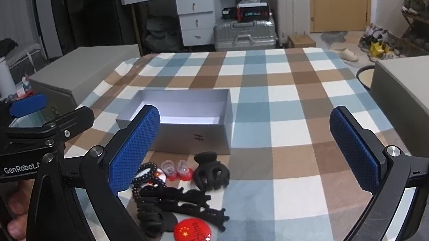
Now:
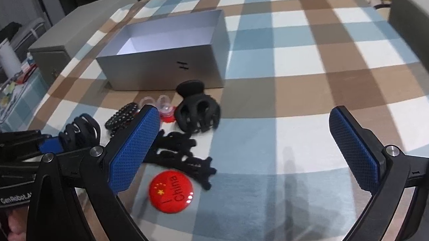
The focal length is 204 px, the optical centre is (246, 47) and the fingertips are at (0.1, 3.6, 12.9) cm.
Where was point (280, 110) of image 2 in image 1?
[277, 174]
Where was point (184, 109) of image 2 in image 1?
[201, 173]
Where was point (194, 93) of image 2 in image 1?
[209, 161]
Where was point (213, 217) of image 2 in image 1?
out of view
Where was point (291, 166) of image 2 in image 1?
[288, 214]
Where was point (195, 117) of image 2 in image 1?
[211, 180]
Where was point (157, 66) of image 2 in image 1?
[174, 135]
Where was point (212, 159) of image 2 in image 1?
[225, 209]
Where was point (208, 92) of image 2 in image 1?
[218, 159]
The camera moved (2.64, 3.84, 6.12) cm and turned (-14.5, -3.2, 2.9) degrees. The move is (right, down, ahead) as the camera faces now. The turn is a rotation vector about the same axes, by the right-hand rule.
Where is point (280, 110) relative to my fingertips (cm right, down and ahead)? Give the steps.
In image 1: (277, 174)
Lens distortion: too large to triangulate
Estimated depth ≈ 20.5 cm
Right of the camera ≈ 3.7 cm
Down from the camera ≈ 6.6 cm
From the fingertips = (right, down, depth) − fingertips = (3.7, 6.6, 20.5) − (0.1, 3.6, 12.9) = (3.6, 3.0, 7.6) cm
Is that point where the fingertips would close? no
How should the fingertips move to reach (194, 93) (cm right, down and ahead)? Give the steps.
In image 1: (209, 161)
Lens distortion: large, but it has little effect on this depth
Corrected for the turn = (209, 161) rotated by (14.5, 3.2, -2.9) degrees = (228, 101)
Parallax in x = 228 − 194 = 34 px
Pixels from centre = 228 − 246 = -18 px
Depth = (focal length × move right − pixels from centre × move ahead) ÷ parallax = (204 × 2.64 − (-18) × 6.12) ÷ 34 = (538.56 − (-110.16)) ÷ 34 = 648.72 ÷ 34 = 19.1 cm
Right of the camera ≈ -5.1 cm
Down from the camera ≈ 4.5 cm
From the fingertips = (right, down, depth) − fingertips = (-5.1, 4.5, 19.1) − (0.1, 3.6, 12.9) = (-5.2, 0.9, 6.2) cm
Is that point where the fingertips would close? no
